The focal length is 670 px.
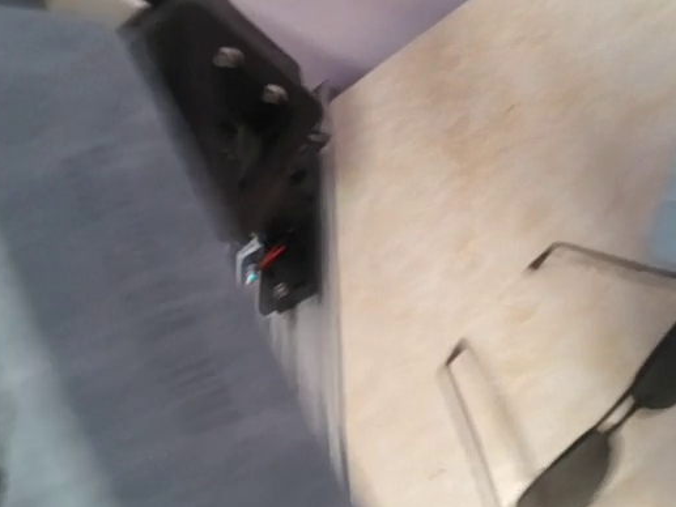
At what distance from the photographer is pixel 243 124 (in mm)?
233

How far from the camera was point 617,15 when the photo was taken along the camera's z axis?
1.600 ft

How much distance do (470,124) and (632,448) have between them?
0.310 m

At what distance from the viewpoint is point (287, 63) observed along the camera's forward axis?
0.238 metres

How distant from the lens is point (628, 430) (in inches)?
12.50

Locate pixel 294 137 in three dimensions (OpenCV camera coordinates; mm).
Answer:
(-15, -41, 233)

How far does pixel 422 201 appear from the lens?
1.732ft

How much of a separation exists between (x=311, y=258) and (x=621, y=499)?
341mm

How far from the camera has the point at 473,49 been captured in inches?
23.60

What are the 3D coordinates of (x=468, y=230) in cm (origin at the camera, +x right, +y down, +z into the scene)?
(9.4, -1.6, 47.5)

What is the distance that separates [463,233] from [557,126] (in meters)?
0.105

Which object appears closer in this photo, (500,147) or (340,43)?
(500,147)

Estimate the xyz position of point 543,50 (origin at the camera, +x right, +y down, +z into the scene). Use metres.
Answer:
(0.171, -0.168, 0.528)

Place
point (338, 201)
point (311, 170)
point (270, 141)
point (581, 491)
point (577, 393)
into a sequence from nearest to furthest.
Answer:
point (270, 141) < point (581, 491) < point (577, 393) < point (338, 201) < point (311, 170)

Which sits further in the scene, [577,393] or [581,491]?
[577,393]

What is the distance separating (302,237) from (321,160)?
0.112 meters

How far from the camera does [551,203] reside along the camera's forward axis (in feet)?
1.428

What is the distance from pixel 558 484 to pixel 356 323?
233mm

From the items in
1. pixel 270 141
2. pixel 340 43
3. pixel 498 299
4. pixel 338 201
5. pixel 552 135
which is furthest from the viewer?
pixel 340 43

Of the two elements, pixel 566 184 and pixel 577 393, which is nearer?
pixel 577 393

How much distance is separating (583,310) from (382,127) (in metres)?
0.314

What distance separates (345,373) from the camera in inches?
18.80

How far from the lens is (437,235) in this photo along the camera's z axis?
493mm
